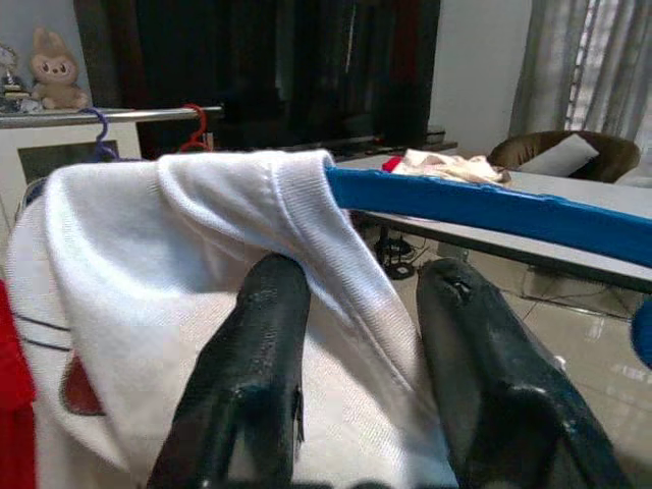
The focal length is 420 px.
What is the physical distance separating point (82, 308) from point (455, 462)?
0.096 m

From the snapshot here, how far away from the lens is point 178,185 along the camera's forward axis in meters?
0.099

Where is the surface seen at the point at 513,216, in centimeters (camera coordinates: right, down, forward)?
(3.4, -0.6, 7.5)

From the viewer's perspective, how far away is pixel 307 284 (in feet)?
0.298

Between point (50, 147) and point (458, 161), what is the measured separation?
0.933 meters

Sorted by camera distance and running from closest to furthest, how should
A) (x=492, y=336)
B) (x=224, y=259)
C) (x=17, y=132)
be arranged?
(x=492, y=336) → (x=224, y=259) → (x=17, y=132)

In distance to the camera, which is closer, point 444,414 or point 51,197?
point 444,414

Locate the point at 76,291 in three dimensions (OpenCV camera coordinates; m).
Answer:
(-0.066, 0.011, 0.108)

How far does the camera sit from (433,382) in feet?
0.271

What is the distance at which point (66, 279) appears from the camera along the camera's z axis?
10.9 cm

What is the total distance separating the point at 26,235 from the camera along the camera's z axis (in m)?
0.120

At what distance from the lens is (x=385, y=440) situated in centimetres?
9.0

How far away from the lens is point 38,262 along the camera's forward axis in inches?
4.59

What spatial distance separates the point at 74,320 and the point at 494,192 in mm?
106

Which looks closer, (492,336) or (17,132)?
(492,336)

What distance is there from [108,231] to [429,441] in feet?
0.316

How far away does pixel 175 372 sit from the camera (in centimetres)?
10.2

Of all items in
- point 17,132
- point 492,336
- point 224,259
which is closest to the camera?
point 492,336

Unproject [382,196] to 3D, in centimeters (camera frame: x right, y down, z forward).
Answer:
(1.0, -1.0, 8.0)

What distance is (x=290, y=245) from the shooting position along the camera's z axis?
3.53 inches
